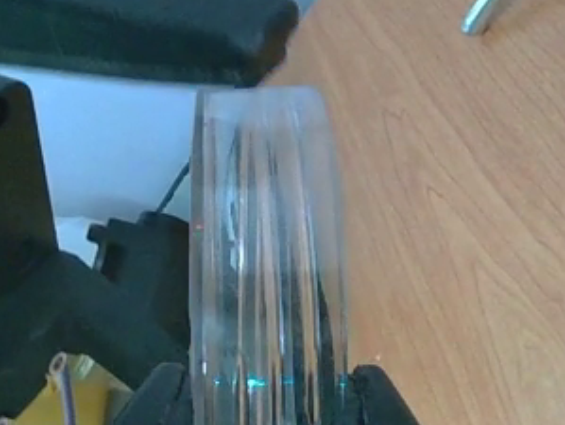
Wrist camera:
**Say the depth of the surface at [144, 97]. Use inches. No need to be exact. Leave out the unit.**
30

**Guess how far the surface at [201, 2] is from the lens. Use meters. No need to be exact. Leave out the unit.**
0.08

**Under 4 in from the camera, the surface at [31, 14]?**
Yes

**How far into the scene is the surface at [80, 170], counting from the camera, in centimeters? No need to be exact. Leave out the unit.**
81

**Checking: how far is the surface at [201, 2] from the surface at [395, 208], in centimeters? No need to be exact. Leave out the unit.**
39

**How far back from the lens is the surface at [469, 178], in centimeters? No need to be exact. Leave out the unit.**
41

